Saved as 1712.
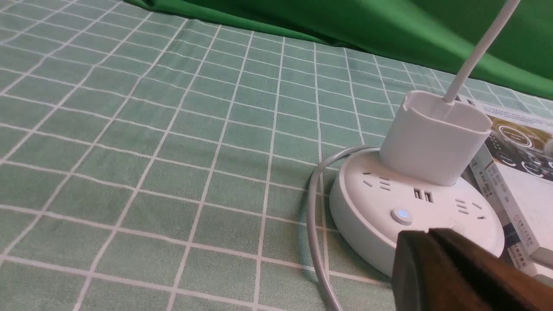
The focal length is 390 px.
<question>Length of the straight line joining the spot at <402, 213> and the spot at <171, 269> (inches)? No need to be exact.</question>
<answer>7 inches</answer>
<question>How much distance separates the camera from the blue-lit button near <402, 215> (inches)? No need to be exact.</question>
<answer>11 inches</answer>
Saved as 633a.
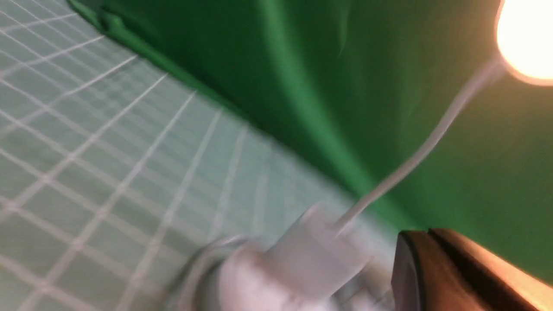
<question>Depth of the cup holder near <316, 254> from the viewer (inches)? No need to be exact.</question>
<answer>13 inches</answer>
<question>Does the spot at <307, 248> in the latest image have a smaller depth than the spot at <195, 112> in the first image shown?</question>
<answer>yes</answer>
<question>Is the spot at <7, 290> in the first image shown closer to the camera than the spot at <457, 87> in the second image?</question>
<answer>yes</answer>
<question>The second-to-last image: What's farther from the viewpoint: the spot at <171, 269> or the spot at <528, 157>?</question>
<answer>the spot at <528, 157></answer>
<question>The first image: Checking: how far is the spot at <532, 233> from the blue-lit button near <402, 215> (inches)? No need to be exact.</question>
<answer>4 inches</answer>
